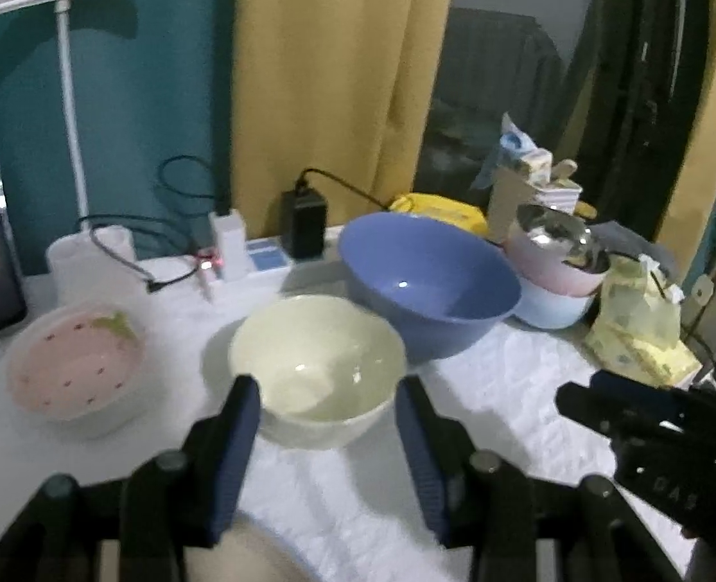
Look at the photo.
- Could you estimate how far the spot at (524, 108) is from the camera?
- roughly 0.988 m
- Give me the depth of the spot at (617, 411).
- roughly 0.146 m
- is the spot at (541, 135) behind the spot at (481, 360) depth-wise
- yes
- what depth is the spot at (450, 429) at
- roughly 0.094 m
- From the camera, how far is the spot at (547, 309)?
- roughly 0.361 m
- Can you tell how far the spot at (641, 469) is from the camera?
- roughly 0.109 m
